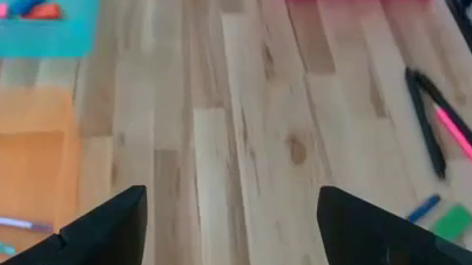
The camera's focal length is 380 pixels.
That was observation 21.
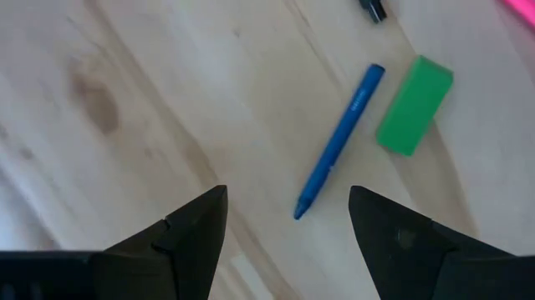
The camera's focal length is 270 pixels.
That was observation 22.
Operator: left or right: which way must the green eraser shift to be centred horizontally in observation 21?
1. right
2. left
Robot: 2.
